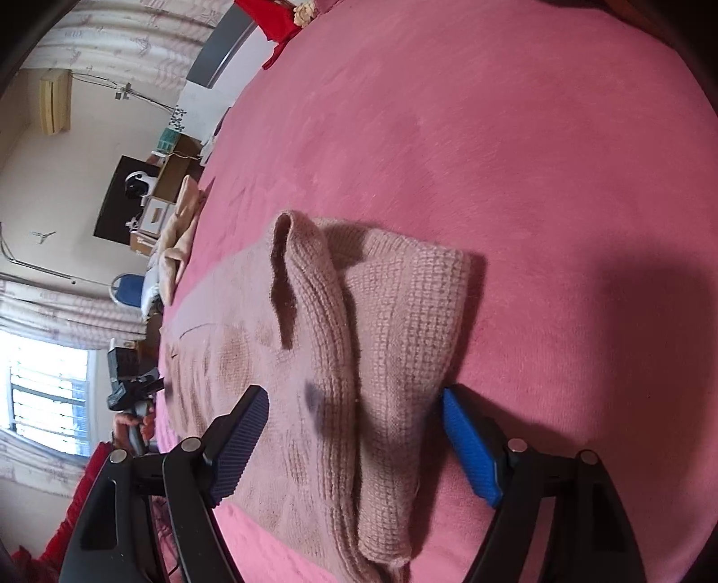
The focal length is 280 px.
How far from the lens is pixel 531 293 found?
8.9 centimetres

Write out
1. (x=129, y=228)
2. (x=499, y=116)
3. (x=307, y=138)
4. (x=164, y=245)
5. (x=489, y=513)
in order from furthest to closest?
(x=129, y=228)
(x=164, y=245)
(x=307, y=138)
(x=499, y=116)
(x=489, y=513)

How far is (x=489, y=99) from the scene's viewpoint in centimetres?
10.9

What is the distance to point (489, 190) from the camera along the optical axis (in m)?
0.107

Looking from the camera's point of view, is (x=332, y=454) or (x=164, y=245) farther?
(x=164, y=245)

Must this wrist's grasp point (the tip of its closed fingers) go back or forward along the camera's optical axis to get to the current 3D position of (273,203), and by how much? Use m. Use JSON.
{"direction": "forward", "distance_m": 0.142}

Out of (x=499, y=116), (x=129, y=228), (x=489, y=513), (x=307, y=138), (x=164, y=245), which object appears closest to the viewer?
(x=489, y=513)

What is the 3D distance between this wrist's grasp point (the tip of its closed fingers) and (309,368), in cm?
2.4

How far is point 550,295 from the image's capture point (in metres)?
0.083

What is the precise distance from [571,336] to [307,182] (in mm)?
231

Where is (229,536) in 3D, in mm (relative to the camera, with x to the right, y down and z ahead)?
(-157, 283, 239)

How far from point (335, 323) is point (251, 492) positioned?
167mm

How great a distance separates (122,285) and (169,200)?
29.04 inches

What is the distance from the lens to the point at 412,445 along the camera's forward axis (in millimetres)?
102

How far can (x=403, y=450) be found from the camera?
0.102m

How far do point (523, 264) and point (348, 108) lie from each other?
224mm

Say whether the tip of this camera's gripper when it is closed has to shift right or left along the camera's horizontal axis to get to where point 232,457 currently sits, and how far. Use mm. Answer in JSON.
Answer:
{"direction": "left", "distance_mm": 41}

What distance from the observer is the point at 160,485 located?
55 mm

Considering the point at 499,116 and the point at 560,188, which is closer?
the point at 560,188

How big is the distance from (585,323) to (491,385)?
0.044 m

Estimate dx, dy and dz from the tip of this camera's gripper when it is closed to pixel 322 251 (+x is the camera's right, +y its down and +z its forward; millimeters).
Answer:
(-17, -68, 8)

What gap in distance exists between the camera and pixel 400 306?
0.361 ft

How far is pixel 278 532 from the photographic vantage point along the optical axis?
0.150m

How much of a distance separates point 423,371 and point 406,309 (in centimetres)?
2.6

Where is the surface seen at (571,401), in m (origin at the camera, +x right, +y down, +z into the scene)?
(0.076, 0.031, 0.071)

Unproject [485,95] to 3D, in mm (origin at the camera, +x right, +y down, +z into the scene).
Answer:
(78, -128, 111)

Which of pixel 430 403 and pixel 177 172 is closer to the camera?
pixel 430 403
